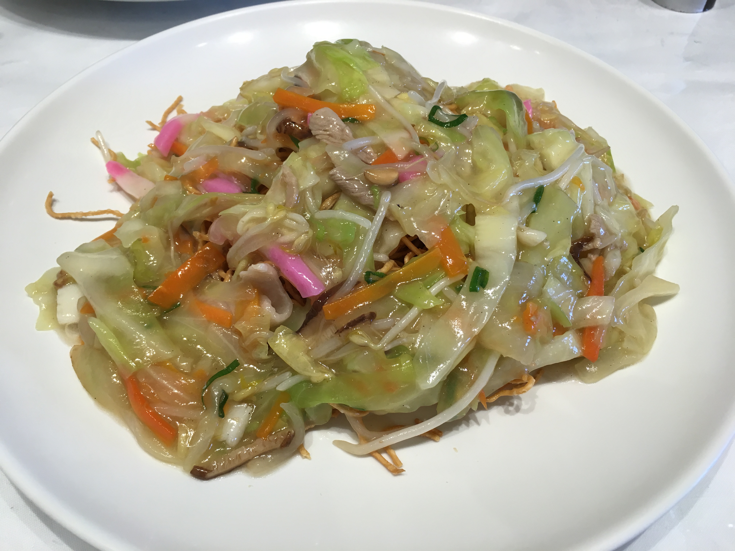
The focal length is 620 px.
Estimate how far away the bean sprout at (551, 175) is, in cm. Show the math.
Opposite edges: (503, 200), (584, 151)
True size ≈ 3.3 cm
Size in pixels = √((584 - 503)² + (200 - 151)²) = 95 px
Depth = focal length × true size / size in pixels = 620 × 3.3 / 95 = 21.5 cm
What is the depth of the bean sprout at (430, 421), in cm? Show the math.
Opposite edges: (337, 447), (499, 356)
True size ≈ 5.4 cm
Size in pixels = √((499 - 337)² + (447 - 356)²) = 186 px
Depth = focal length × true size / size in pixels = 620 × 5.4 / 186 = 18.0 cm
